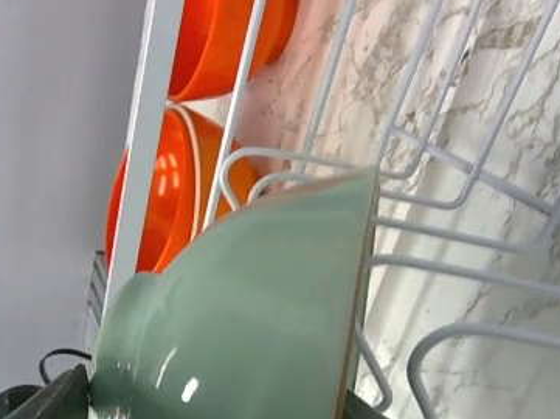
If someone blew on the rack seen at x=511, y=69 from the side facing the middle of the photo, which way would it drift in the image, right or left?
right
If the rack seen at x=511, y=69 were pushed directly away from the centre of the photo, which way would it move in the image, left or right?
right
